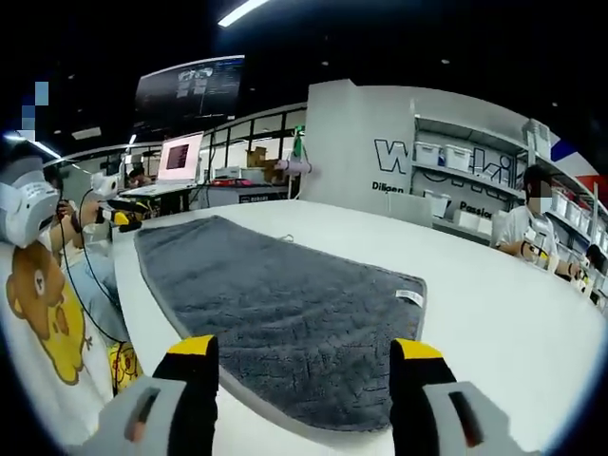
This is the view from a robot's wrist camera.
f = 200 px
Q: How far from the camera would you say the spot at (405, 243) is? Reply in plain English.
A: Looking through the camera, the spot at (405, 243) is about 62.2 centimetres away.
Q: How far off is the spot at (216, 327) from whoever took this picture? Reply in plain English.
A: In this image, the depth of the spot at (216, 327) is roughly 19.6 centimetres.
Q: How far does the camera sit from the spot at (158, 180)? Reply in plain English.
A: The camera sees the spot at (158, 180) at a depth of 80.8 centimetres.
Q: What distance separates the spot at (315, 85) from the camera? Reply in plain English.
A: The spot at (315, 85) is at a depth of 246.3 centimetres.
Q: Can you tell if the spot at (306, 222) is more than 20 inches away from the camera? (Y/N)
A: Y
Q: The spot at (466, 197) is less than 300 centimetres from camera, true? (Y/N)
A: Y
